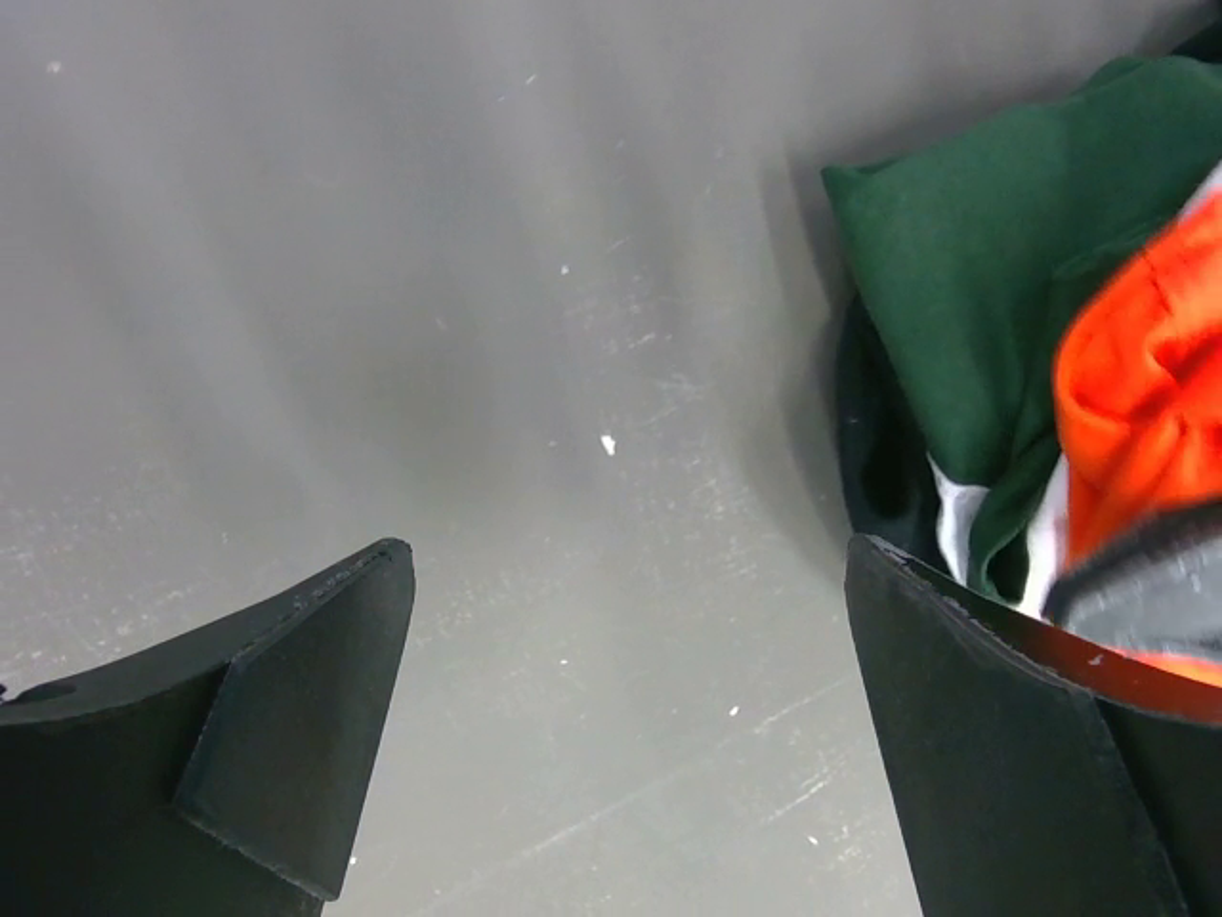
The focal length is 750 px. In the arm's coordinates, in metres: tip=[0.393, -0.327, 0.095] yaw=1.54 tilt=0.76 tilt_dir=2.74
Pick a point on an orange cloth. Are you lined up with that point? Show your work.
Orange cloth: at (1138, 362)
Where the gripper would land if lowered vertically: (545, 485)
Error right in the picture ~ 0.118 m
Error up in the picture ~ 0.038 m
Picture right, in the arm's axes = (cos(yaw), sin(yaw)) = (cos(1.54), sin(1.54)) = (0.031, 1.000)
Picture up, in the arm's axes = (-sin(yaw), cos(yaw)) = (-1.000, 0.031)
Move = error right * picture right + error up * picture up = 0.118 * (0.031, 1.000) + 0.038 * (-1.000, 0.031) = (-0.034, 0.119) m
New position = tip + move = (0.393, -0.327) + (-0.034, 0.119) = (0.359, -0.208) m
Distance to move = sqrt((-0.034)**2 + 0.119**2) = 0.124 m
Lined up (within 0.02 m)? 0.124 >= 0.02, so no
